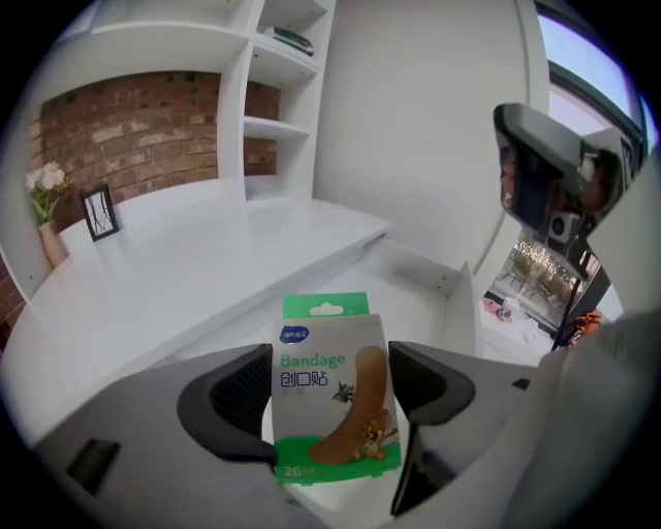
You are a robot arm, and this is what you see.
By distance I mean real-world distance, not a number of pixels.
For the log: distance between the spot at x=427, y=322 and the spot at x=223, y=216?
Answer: 54.0 centimeters
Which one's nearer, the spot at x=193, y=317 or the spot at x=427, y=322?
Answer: the spot at x=193, y=317
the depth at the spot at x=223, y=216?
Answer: 34.2 centimeters
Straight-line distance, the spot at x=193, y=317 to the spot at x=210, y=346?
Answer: 10.3 centimeters
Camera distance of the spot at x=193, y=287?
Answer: 13.5 centimeters
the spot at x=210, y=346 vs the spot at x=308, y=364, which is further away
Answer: the spot at x=210, y=346
